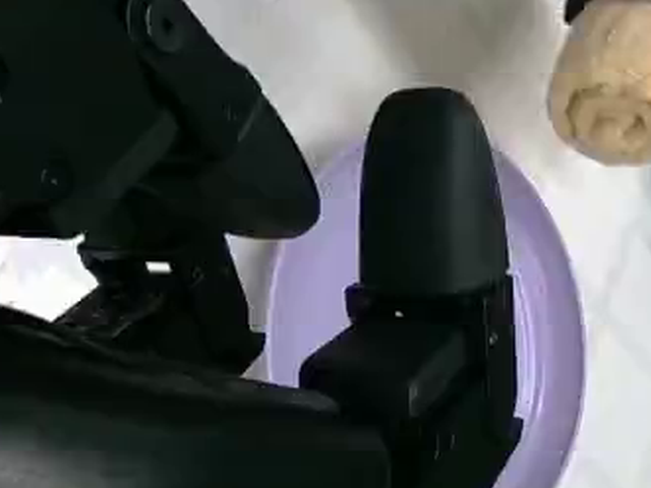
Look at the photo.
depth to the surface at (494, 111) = 405 mm
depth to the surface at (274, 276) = 295 mm
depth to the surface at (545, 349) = 380 mm
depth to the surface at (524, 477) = 351 mm
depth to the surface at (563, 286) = 385 mm
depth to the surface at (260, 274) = 306 mm
